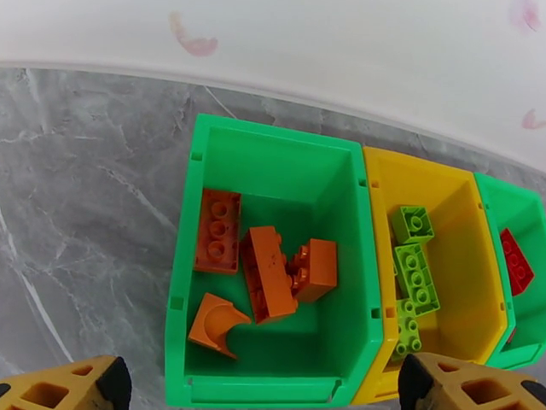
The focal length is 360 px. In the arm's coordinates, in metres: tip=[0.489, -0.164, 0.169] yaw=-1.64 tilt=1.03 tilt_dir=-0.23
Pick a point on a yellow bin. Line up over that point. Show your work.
Yellow bin: at (457, 195)
Going straight down, the gripper lands at: (217, 380)
Gap right in the image ≈ 0.201 m
Gap up in the image ≈ 0.146 m
Image right, in the arm's axes = (cos(yaw), sin(yaw)) = (cos(-1.64), sin(-1.64)) = (-0.069, -0.998)
Image up, in the arm's axes = (-sin(yaw), cos(yaw)) = (0.998, -0.069)
Move = gap right · image right + gap up · image up = 0.201 · (-0.069, -0.998) + 0.146 · (0.998, -0.069) = (0.132, -0.211) m
Target = tip + move = (0.489, -0.164) + (0.132, -0.211) = (0.621, -0.375) m
Length of the move = √(0.132² + (-0.211)²) = 0.249 m
Lined up already (within 0.02 m)? 0.249 ≥ 0.02, so no
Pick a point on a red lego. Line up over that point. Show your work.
Red lego: at (515, 261)
Going straight down, the gripper lands at: (217, 380)
Gap right in the image ≈ 0.290 m
Gap up in the image ≈ 0.090 m
Image right, in the arm's axes = (cos(yaw), sin(yaw)) = (cos(-1.64), sin(-1.64)) = (-0.069, -0.998)
Image up, in the arm's axes = (-sin(yaw), cos(yaw)) = (0.998, -0.069)
Move = gap right · image right + gap up · image up = 0.290 · (-0.069, -0.998) + 0.090 · (0.998, -0.069) = (0.070, -0.296) m
Target = tip + move = (0.489, -0.164) + (0.070, -0.296) = (0.559, -0.460) m
Length of the move = √(0.070² + (-0.296)²) = 0.304 m
Lined up already (within 0.02 m)? 0.304 ≥ 0.02, so no
